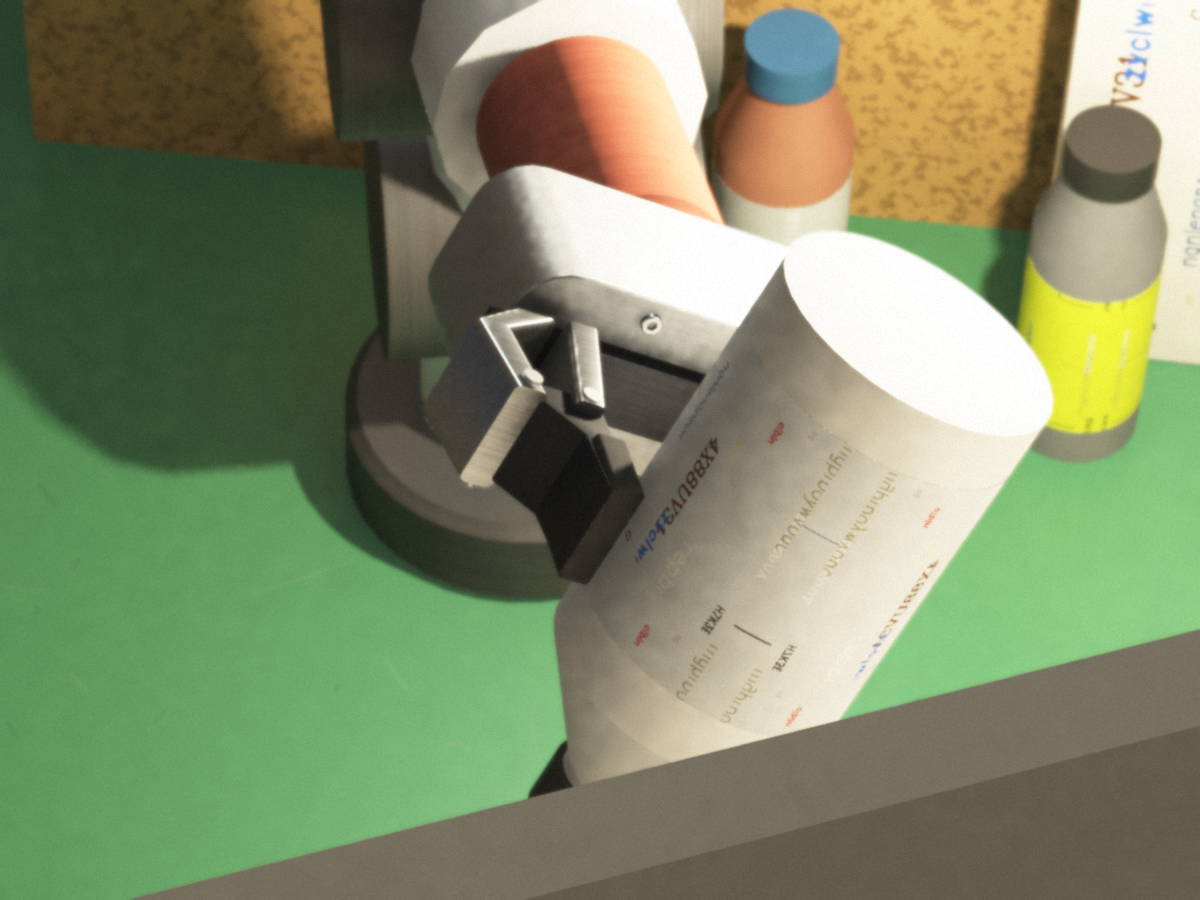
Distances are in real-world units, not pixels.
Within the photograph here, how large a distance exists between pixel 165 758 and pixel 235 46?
26.4 centimetres

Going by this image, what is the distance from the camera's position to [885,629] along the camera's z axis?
1032mm

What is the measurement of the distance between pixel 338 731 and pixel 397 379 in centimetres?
12.1

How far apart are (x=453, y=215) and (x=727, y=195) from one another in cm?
14.6

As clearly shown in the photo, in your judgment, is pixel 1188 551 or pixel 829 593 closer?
pixel 829 593

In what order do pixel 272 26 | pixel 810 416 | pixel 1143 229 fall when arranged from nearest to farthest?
pixel 810 416
pixel 1143 229
pixel 272 26

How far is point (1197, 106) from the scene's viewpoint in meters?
1.525

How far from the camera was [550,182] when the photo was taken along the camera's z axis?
1105 millimetres

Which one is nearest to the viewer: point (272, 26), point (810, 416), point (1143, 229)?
point (810, 416)

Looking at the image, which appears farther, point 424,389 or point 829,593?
point 424,389

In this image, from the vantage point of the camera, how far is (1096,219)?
59.33 inches

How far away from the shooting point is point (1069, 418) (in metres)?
1.568

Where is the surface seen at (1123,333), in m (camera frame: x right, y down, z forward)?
(0.166, -0.037, 1.539)

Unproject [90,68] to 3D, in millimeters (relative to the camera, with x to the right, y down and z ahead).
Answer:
(-172, -128, 1638)

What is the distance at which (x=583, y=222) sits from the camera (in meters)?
1.097

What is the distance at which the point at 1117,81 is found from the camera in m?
1.521

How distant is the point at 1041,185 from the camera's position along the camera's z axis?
5.363ft

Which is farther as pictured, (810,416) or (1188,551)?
(1188,551)

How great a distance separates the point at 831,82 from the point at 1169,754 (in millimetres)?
696

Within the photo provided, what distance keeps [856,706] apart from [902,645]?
29 millimetres

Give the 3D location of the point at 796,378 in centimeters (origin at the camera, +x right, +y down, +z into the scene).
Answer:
(4.0, -1.5, 100.1)

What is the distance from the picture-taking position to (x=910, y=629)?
1.536 meters

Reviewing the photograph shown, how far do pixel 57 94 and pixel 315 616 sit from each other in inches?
9.01
